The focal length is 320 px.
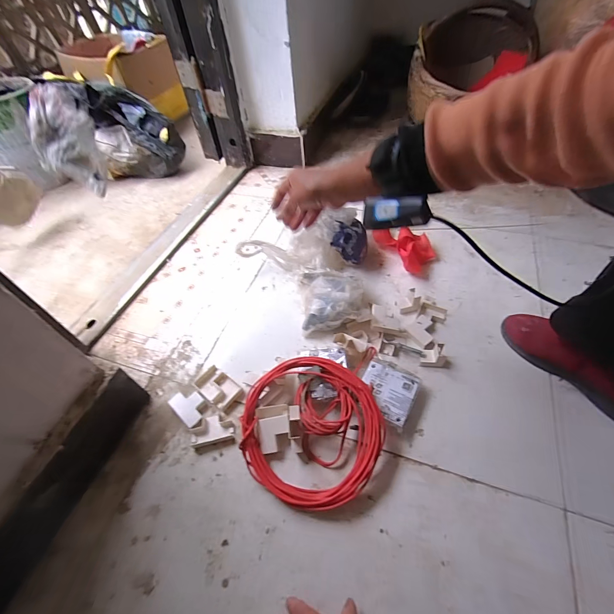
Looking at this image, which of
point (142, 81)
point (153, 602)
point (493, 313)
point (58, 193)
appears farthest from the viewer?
point (142, 81)

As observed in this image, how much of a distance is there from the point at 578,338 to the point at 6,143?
1629mm

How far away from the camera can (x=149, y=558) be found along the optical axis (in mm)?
420

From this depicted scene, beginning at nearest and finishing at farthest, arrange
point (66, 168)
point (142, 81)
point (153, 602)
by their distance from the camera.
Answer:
point (153, 602), point (66, 168), point (142, 81)

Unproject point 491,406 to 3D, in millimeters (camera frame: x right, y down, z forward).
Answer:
(296, 159, 512)

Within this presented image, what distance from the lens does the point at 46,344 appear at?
15.63 inches

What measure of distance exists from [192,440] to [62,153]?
2.497ft

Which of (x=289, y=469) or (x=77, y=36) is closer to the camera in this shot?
(x=289, y=469)

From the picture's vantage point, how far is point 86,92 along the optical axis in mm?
1065

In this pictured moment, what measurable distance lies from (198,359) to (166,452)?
166 mm

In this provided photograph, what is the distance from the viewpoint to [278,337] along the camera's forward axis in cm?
62.5

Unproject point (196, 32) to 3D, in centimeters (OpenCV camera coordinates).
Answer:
(-26.5, -65.8, 76.5)

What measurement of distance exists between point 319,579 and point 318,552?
0.027 meters

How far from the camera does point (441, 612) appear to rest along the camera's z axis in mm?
370

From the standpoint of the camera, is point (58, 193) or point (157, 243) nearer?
point (157, 243)

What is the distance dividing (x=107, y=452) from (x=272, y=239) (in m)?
0.531

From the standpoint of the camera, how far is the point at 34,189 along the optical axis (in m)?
0.958

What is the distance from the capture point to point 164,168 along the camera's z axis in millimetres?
1200

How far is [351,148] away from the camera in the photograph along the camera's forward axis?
1.093m

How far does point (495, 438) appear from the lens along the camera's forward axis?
1.569 ft

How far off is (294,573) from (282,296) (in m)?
0.458

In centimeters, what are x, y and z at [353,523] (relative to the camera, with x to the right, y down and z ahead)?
(6.2, 29.2, 43.0)
